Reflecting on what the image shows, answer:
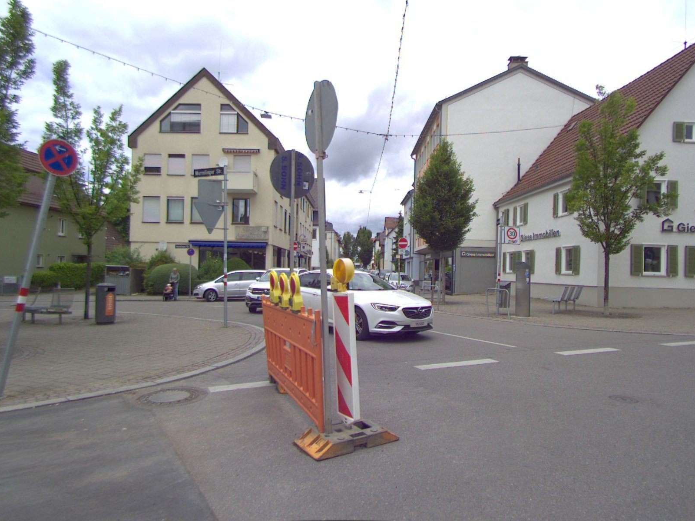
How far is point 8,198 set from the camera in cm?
702

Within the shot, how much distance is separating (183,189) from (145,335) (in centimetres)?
2242

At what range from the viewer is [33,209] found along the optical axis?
3143 cm

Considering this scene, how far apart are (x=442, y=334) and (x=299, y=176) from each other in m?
5.49

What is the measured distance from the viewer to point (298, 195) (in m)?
5.55

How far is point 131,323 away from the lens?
11.1m

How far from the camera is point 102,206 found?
13113 mm

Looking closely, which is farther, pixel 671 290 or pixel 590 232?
pixel 671 290

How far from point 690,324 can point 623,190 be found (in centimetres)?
559

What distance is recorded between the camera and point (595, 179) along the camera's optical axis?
47.6ft

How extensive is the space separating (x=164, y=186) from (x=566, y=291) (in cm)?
2534

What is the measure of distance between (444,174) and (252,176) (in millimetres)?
14429

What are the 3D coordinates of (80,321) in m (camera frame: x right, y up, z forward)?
(-7.00, -1.55, 11.09)

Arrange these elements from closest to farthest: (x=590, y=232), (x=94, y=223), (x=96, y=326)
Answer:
(x=96, y=326) → (x=94, y=223) → (x=590, y=232)

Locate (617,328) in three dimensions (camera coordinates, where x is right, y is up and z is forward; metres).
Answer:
(6.82, -1.66, 10.89)

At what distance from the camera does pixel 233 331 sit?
31.0 ft

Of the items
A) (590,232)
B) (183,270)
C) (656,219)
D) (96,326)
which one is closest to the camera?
(96,326)

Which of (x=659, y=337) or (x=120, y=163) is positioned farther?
(x=120, y=163)

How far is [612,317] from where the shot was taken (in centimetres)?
1270

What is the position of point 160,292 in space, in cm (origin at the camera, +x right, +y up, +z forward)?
(-1134, -186, 2580)

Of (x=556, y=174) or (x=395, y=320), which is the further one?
(x=556, y=174)

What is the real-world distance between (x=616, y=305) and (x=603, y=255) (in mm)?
3200

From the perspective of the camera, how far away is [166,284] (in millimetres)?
22831
